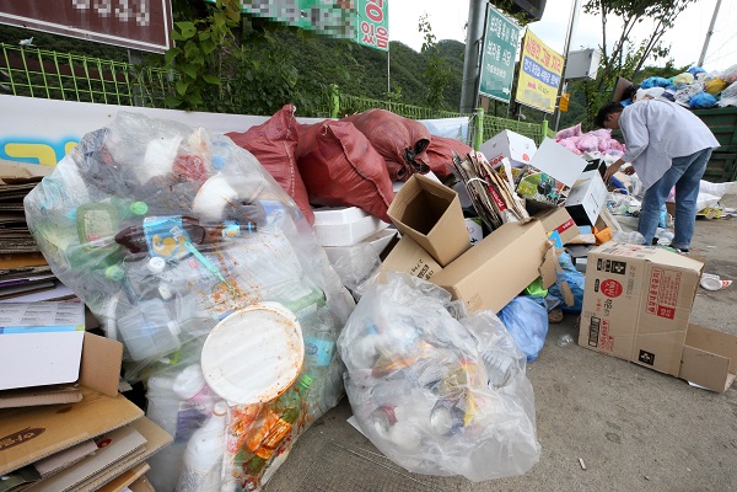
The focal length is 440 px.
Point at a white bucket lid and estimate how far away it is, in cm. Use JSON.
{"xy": [253, 354], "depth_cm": 119.1}
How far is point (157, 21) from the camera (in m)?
1.859
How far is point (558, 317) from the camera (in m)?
2.059
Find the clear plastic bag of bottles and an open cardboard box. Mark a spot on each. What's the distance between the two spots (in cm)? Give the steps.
Clear plastic bag of bottles: at (439, 384), depth ≈ 127.0 cm
Open cardboard box: at (500, 266), depth ≈ 176.2 cm
Gap in the image plane ≈ 45.5 cm
Depth gap = 176.2 - 127.0 = 49.2 cm
Total distance = √(gap in the image plane² + depth gap²) = √(45.5² + 49.2²) = 67.0 cm
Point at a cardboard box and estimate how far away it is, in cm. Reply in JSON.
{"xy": [639, 304], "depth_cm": 170.0}
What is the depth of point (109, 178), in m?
1.325
